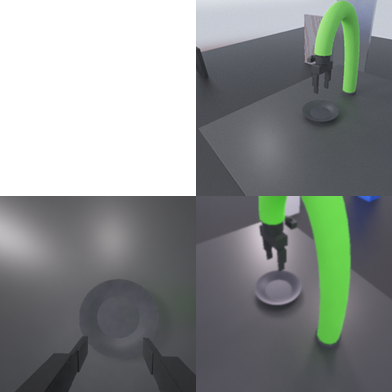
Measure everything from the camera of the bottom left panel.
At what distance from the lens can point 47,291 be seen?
30.9 cm

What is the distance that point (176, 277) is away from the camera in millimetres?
233

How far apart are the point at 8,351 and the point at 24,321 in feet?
0.348

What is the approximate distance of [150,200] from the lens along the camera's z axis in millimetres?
245

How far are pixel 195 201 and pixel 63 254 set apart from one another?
13.71 inches

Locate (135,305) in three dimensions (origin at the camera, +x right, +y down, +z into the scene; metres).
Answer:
(0.100, 0.031, 0.253)

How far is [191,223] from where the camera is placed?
224mm

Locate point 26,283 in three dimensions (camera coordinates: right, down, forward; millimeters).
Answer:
(-191, -26, 322)

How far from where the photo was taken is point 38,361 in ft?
1.049

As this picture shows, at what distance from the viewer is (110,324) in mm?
268

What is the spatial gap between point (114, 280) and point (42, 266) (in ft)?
0.663

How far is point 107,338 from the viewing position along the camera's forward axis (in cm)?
26.7

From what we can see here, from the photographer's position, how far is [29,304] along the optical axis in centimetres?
32.1

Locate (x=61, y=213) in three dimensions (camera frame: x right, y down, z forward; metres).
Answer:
(-0.088, -0.207, 0.295)

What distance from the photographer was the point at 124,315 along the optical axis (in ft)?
0.852
